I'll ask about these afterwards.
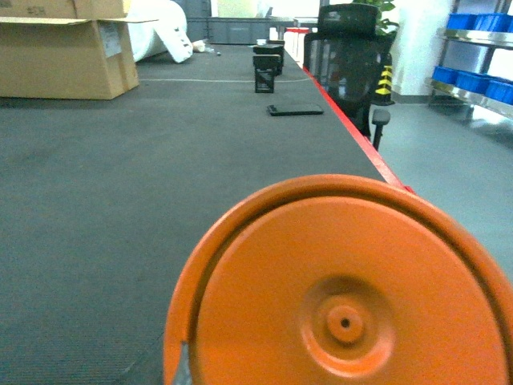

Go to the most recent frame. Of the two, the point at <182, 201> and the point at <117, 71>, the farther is the point at <117, 71>.
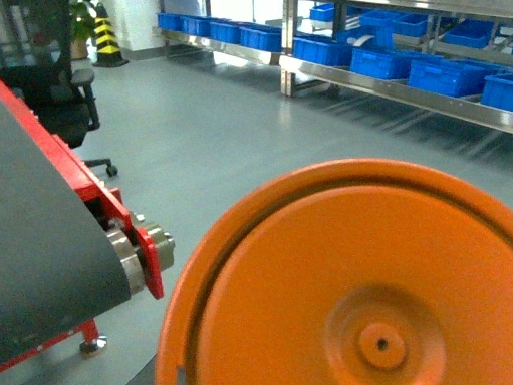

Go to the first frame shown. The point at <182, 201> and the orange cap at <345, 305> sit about 18.9 inches from each other.
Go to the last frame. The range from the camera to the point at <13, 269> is 17.3 inches.
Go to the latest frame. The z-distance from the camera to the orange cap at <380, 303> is 4.3 inches.
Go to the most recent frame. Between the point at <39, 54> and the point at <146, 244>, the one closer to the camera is the point at <146, 244>.
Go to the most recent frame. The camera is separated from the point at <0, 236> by 19.1 inches.
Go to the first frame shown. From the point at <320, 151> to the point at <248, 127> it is 9.6 inches.
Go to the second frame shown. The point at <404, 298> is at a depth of 4.2 inches.
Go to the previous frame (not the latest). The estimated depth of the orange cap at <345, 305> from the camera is 4.1 inches.
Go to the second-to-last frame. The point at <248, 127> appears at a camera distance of 35.8 inches.
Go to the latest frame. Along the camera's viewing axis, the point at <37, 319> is 16.6 inches out.
